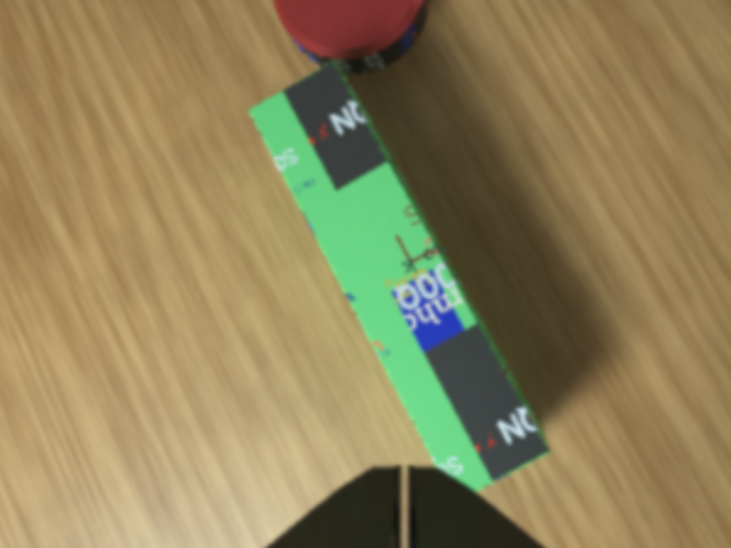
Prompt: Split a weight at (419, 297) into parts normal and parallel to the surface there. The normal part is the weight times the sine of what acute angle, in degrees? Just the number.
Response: 90

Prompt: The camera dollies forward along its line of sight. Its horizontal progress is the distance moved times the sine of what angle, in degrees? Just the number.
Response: 11

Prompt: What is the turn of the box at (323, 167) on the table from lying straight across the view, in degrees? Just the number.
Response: 62

